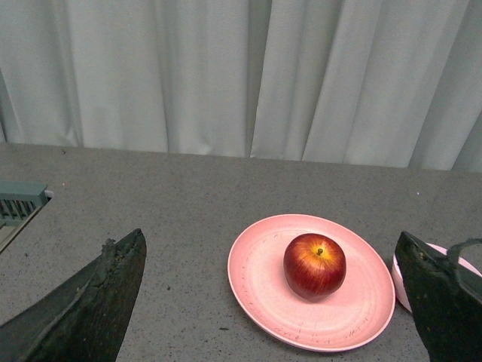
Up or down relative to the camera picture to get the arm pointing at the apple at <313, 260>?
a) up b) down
b)
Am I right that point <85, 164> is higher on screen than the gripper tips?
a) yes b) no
a)
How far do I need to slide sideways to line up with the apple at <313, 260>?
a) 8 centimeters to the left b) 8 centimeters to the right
b)
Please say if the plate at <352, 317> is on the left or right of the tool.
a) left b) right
b)
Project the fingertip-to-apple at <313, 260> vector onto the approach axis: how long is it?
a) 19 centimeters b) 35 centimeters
a)
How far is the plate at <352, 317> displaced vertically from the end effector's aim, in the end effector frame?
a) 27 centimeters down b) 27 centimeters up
a)
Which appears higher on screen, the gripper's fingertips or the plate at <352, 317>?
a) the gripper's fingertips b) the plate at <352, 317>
a)
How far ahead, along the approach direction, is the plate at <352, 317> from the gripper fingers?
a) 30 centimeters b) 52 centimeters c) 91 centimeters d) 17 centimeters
d)
